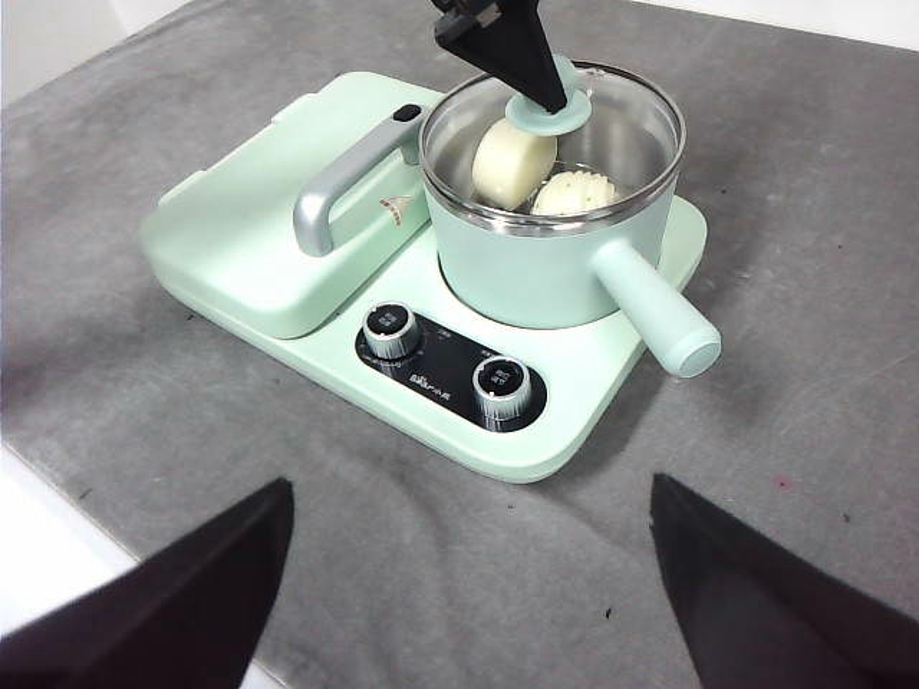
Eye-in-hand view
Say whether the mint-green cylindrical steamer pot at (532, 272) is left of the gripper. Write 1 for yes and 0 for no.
0
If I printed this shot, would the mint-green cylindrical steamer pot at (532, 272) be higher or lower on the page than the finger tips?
higher
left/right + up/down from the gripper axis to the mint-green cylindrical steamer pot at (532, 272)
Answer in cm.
3.4 to the right, 2.4 down
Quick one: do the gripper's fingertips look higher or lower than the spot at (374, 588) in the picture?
higher
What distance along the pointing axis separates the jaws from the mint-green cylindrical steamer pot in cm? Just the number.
25.4
